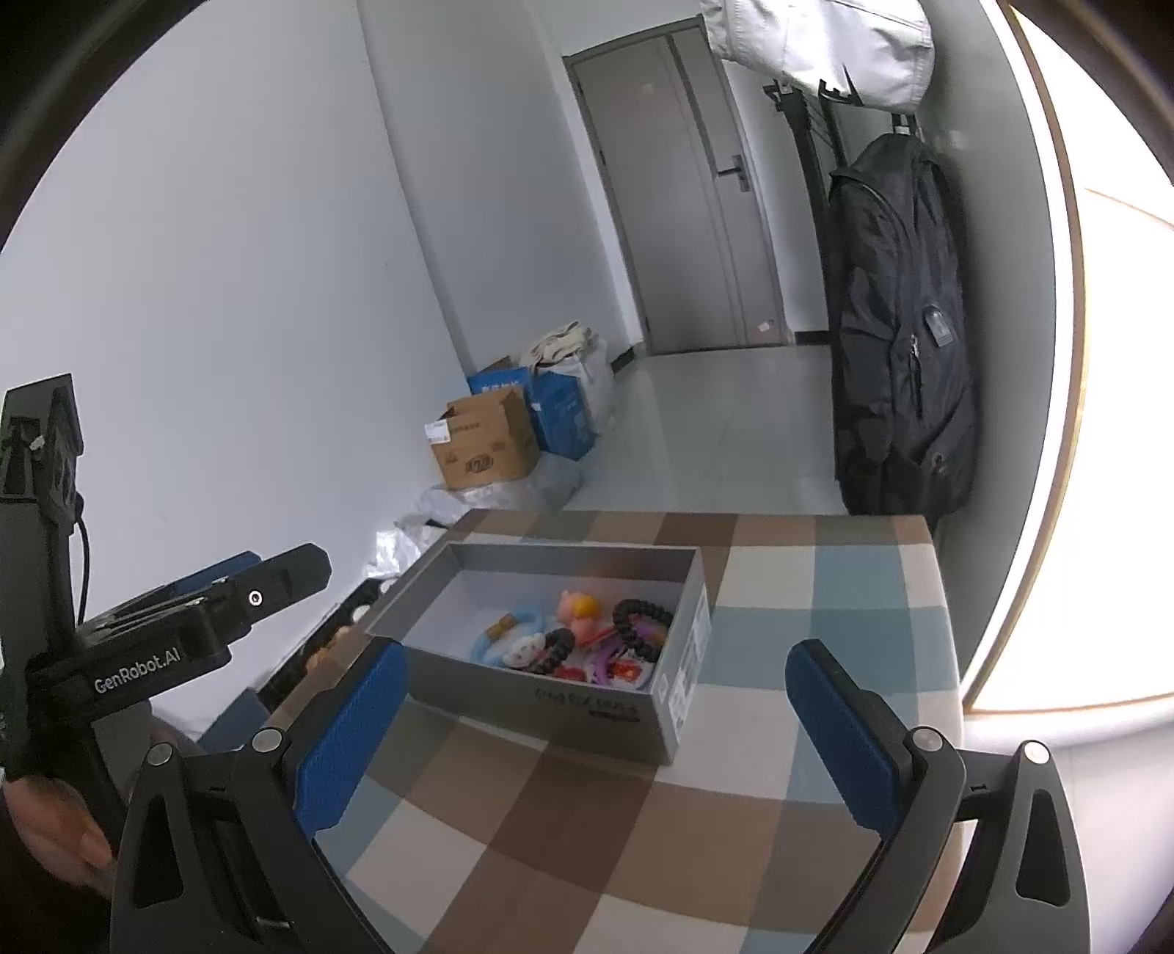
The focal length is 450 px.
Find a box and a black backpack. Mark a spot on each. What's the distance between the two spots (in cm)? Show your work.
Box: at (483, 442), depth: about 119.9 cm
Black backpack: at (902, 389), depth: about 35.7 cm
Offset across the image: about 61.5 cm
Depth offset = 119.9 - 35.7 = 84.2 cm
Total distance = sqrt(offset across the image^2 + depth offset^2) = sqrt(61.5^2 + 84.2^2) = 104.3 cm
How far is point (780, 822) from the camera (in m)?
0.15
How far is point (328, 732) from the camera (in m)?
0.06
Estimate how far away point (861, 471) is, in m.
0.46
